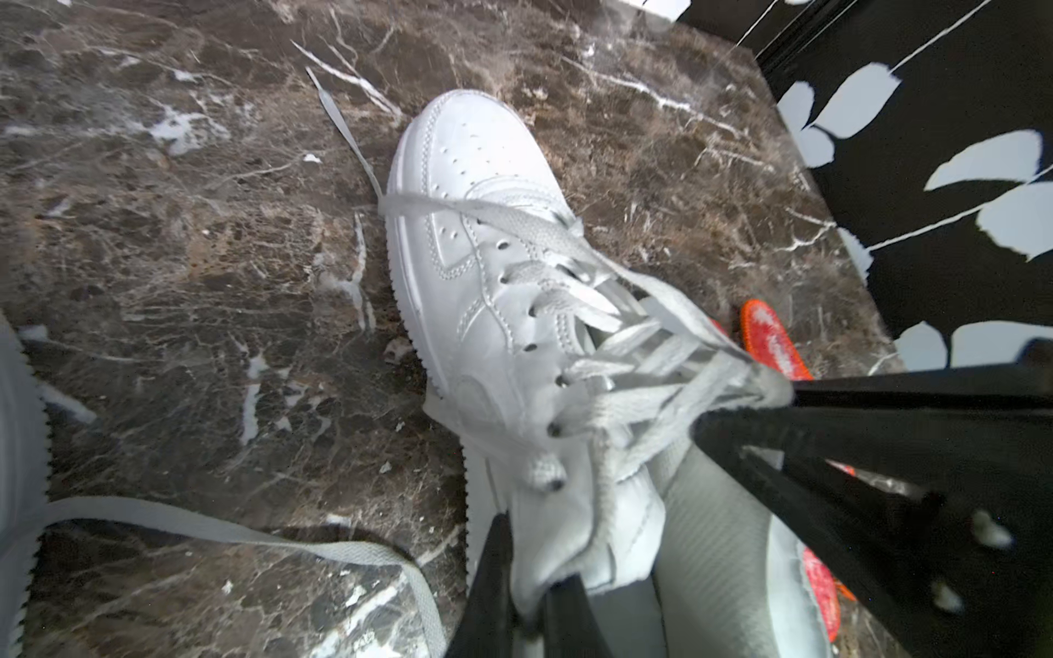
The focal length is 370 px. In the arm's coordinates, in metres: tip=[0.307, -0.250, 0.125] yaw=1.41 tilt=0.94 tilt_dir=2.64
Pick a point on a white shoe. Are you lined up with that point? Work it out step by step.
White shoe: at (495, 339)
Spot straight below the gripper: (424, 506)
Error right in the image ≈ -0.004 m
Error up in the image ≈ 0.051 m
Image right, in the arm's axes = (cos(yaw), sin(yaw)) = (cos(1.41), sin(1.41)) = (0.160, 0.987)
Image up, in the arm's axes = (-sin(yaw), cos(yaw)) = (-0.987, 0.160)
Move = error right × image right + error up × image up = -0.004 × (0.160, 0.987) + 0.051 × (-0.987, 0.160) = (-0.051, 0.004) m
New position = tip + move = (0.307, -0.250) + (-0.051, 0.004) = (0.256, -0.246) m
Distance to move = √((-0.051)² + 0.004²) = 0.051 m
Lined up (within 0.02 m)? 0.051 ≥ 0.02, so no
